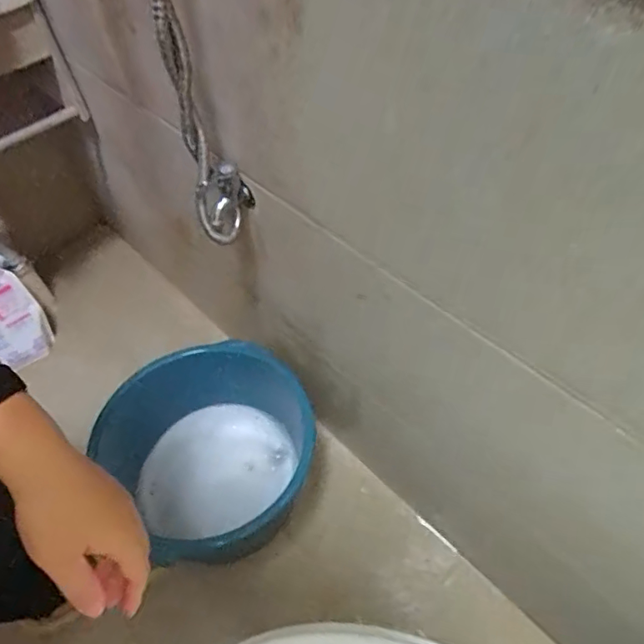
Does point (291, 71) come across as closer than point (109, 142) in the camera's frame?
Yes

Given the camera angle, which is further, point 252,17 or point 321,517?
point 321,517

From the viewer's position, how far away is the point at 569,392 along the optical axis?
0.437 m

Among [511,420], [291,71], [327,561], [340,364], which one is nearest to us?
[291,71]

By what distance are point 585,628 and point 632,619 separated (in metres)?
0.172

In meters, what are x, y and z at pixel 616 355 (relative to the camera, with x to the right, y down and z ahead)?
(0.228, 0.026, 0.378)

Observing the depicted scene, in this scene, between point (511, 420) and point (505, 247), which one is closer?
point (505, 247)

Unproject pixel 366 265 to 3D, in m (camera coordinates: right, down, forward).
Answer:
(0.050, -0.064, 0.553)

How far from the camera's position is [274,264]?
0.745 metres

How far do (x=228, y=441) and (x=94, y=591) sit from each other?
0.630 metres

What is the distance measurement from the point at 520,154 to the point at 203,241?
0.676 meters

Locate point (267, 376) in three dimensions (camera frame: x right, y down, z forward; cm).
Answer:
(-10.6, 10.6, 94.9)

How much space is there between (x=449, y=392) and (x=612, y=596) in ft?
1.104

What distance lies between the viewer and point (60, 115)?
0.963m

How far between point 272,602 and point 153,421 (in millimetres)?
417

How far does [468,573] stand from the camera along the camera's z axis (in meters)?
0.868

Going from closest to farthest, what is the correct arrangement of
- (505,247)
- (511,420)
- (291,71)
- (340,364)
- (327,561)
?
(505,247), (291,71), (511,420), (340,364), (327,561)

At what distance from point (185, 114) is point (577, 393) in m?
0.502

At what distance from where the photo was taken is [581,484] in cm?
57.7

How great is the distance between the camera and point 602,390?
0.408 metres

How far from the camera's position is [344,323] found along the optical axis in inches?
27.80

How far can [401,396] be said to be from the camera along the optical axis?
0.755 meters

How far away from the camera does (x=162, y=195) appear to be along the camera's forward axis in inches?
37.50
